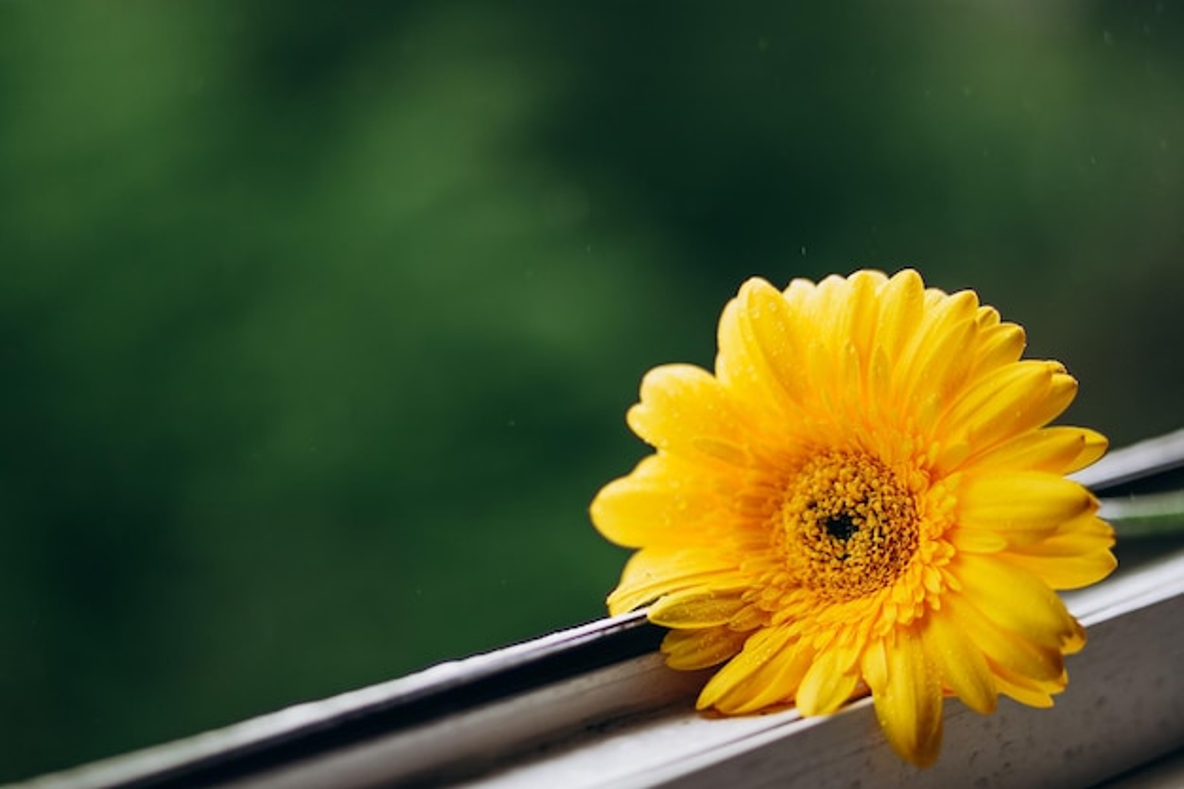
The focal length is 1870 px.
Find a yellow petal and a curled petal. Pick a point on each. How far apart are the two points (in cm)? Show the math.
Yellow petal: pixel (1043, 451), depth ~ 35.8 cm
Curled petal: pixel (906, 697), depth ~ 35.4 cm
Offset in the image plane ~ 5.3 cm
Depth offset = 35.8 - 35.4 = 0.4 cm
Total distance = sqrt(offset in the image plane**2 + depth offset**2) = sqrt(5.3**2 + 0.4**2) = 5.3 cm
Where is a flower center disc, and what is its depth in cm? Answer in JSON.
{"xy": [848, 525], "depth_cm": 37.9}
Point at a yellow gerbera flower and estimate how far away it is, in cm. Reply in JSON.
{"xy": [861, 506], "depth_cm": 37.8}
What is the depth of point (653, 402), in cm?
38.5
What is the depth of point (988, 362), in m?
0.362
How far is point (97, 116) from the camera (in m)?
0.481
